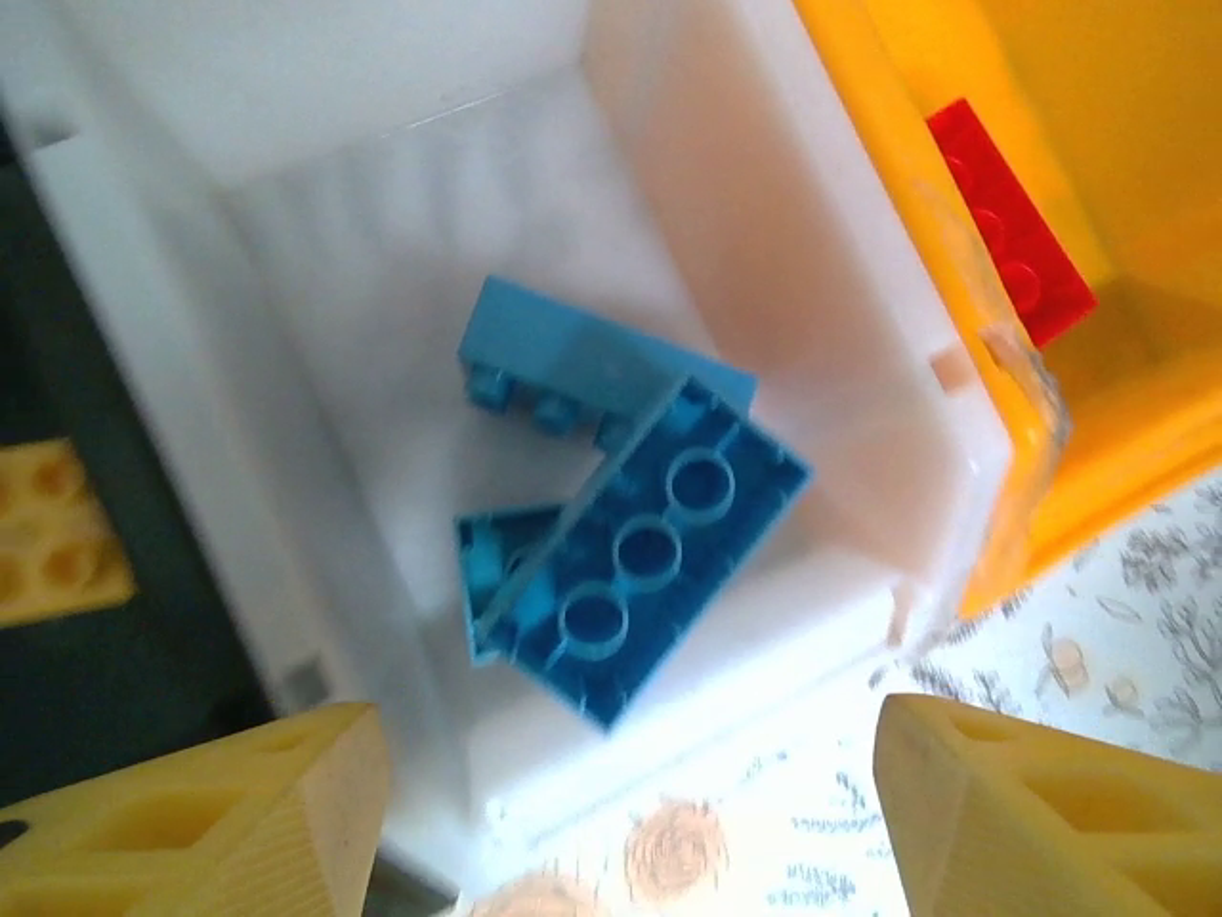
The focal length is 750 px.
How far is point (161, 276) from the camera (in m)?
0.107
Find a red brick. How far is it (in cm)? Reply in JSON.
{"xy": [1009, 220], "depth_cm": 18.8}
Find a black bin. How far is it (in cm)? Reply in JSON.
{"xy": [39, 323], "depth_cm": 10.5}
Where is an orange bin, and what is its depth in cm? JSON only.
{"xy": [1146, 115], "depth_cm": 19.3}
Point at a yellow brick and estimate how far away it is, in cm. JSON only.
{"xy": [46, 545], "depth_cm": 13.4}
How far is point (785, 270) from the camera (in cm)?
15.3
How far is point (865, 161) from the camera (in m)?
0.126
